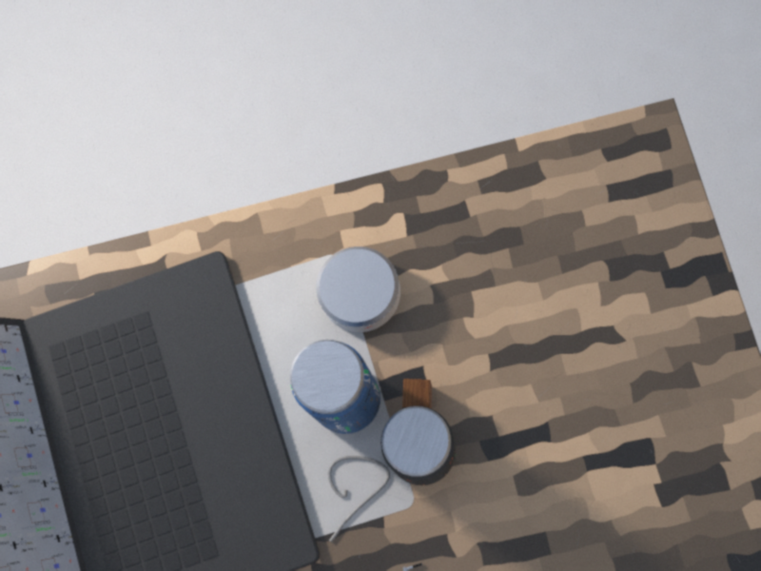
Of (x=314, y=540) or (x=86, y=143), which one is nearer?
(x=314, y=540)

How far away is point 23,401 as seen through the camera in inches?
41.76

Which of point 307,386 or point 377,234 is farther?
point 377,234

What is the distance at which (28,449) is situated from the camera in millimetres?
1038

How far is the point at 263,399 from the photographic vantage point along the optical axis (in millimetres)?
1066

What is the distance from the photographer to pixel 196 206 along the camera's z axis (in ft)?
6.773

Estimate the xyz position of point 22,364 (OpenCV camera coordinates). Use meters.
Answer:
(-0.371, 0.081, 1.082)

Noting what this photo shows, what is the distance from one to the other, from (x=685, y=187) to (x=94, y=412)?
2.158 ft

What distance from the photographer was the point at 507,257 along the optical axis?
109.2cm

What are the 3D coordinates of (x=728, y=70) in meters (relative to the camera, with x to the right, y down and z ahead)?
(0.678, -0.418, 2.034)

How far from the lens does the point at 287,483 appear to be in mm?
1042

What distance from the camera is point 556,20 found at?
2095mm

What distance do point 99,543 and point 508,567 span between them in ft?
1.334

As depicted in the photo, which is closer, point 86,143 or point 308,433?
point 308,433

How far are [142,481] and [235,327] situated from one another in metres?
0.181

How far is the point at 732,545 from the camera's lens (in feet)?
3.281

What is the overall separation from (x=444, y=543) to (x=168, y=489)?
0.281 meters
